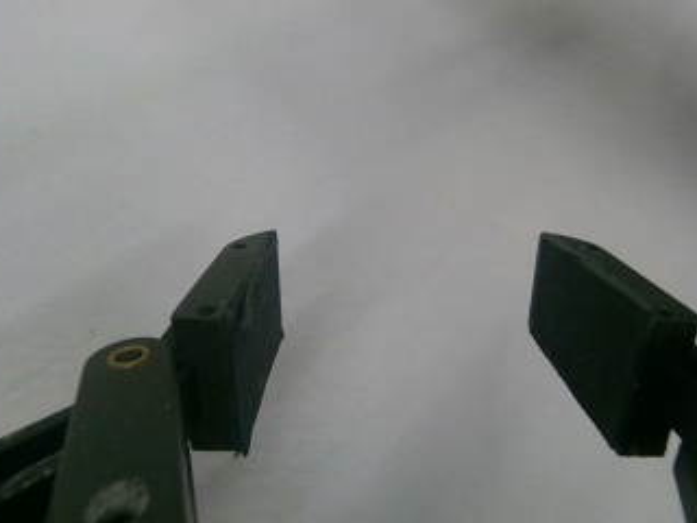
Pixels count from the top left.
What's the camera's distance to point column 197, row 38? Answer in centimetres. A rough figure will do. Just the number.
18
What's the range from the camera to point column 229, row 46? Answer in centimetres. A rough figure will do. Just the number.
18
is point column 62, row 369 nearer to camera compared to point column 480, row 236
yes
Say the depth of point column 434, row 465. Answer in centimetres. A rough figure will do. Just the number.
14
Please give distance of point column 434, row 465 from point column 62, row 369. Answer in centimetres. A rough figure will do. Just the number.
11
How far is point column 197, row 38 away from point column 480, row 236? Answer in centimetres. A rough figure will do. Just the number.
13
